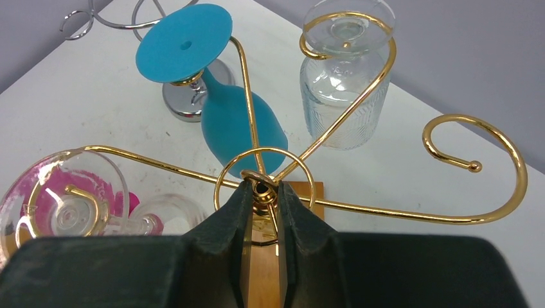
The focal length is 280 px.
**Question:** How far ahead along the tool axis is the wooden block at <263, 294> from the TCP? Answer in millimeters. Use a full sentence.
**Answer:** Along the gripper's pointing direction, the wooden block at <263, 294> lies ahead of the fingertips by 23 millimeters.

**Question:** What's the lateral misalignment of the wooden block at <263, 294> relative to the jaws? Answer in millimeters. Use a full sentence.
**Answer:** The lateral shift required before the jaws line up with the wooden block at <263, 294> is 7 millimeters left.

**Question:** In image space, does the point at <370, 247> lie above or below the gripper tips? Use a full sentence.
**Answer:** The point at <370, 247> appears below the gripper tips in the picture.

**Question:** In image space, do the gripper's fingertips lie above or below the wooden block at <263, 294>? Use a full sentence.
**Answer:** The gripper's fingertips appear above the wooden block at <263, 294> in the image.

